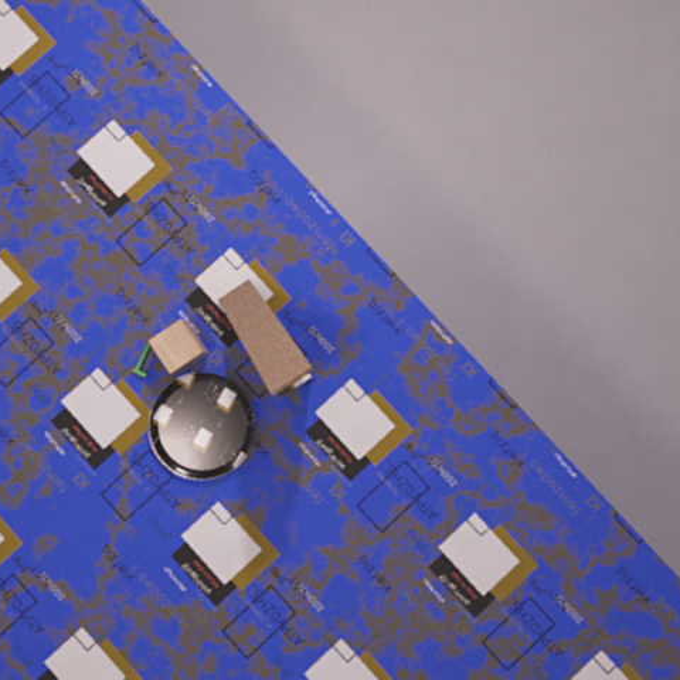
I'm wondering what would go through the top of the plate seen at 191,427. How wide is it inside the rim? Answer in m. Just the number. 0.134
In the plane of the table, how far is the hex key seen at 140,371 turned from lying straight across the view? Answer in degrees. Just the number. 66
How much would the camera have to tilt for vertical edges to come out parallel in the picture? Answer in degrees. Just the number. 86
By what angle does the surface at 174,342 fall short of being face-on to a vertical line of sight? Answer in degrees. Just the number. 0
